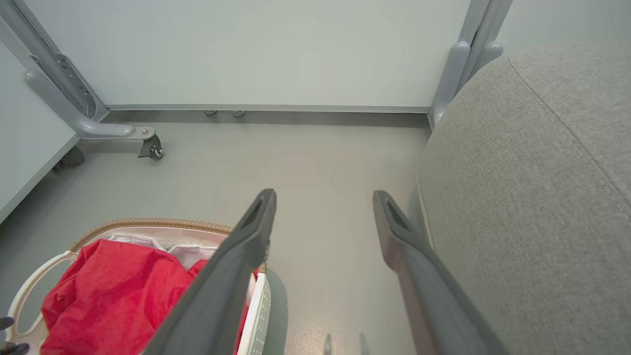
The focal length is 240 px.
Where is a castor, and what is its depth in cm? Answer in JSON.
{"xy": [150, 148], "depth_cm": 61.4}
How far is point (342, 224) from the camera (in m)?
0.499
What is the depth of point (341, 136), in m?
0.668
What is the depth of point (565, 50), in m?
0.233
